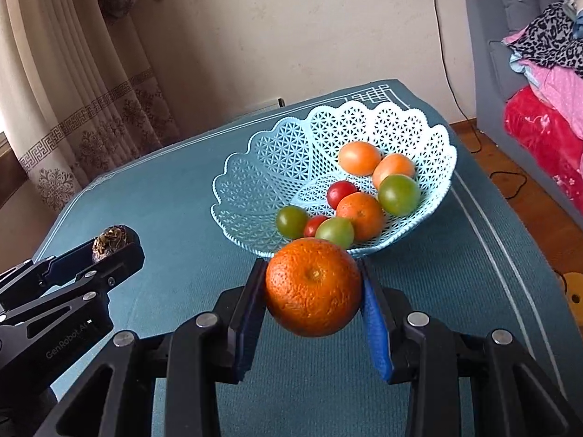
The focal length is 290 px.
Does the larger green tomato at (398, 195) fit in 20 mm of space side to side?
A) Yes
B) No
B
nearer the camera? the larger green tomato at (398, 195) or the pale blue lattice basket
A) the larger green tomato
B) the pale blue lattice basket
A
